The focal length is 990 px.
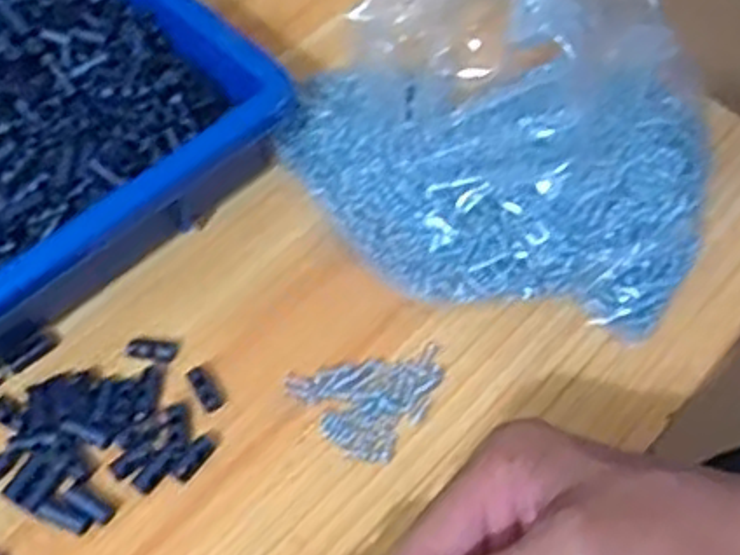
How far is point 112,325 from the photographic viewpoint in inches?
16.36

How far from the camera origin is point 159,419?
39.5cm

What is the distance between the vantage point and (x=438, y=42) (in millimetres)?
456

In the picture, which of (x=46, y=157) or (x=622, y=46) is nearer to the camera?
(x=46, y=157)

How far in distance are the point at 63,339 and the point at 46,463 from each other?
0.054 meters

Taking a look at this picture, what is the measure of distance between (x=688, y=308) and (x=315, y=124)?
0.602 feet

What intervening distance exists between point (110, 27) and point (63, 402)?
0.566ft

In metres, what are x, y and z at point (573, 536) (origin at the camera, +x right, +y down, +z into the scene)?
(0.058, 0.073, 0.285)

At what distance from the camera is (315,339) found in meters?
0.416

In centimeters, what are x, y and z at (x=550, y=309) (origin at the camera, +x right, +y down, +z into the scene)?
(7.6, 1.3, 41.2)

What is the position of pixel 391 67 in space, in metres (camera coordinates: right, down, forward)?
(0.010, -0.095, 0.442)

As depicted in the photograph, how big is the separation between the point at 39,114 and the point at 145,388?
12.4 centimetres

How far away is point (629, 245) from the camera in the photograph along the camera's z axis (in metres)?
0.406

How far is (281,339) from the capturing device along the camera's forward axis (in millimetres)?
417

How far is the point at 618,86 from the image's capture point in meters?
0.437

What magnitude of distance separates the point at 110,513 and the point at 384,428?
10.6 centimetres

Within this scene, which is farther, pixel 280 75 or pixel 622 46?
pixel 622 46

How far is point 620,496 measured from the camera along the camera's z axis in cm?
29.1

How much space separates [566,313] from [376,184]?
97mm

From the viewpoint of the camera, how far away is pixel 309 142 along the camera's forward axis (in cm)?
43.9

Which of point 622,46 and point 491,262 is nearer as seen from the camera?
point 491,262
